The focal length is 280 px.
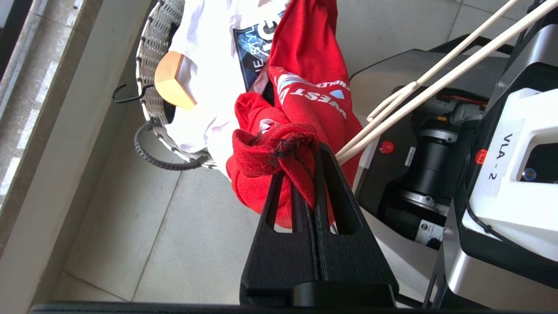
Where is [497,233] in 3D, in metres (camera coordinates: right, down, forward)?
(0.269, 0.089, 0.343)

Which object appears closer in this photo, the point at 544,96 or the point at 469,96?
the point at 544,96

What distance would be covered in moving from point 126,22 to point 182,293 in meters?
0.77

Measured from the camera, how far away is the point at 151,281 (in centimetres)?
84.7

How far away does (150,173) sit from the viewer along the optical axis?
0.86 meters

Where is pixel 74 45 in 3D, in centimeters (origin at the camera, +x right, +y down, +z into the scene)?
(-44.5, -25.4, 61.6)

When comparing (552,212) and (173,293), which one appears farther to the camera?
(173,293)

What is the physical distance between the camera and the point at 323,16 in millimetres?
471

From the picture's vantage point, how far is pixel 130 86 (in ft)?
2.74

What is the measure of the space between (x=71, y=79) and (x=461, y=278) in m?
0.82

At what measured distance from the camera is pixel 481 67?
1.836ft

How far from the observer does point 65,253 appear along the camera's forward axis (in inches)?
32.66

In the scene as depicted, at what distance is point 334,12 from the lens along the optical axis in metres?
0.50

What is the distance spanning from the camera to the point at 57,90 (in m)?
0.62

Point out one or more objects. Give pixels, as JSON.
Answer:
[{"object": "white lettering", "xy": [314, 94]}]

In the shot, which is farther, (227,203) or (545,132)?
(227,203)

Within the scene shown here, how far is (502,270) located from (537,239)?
59 mm

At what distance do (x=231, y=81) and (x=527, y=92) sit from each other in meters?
0.42
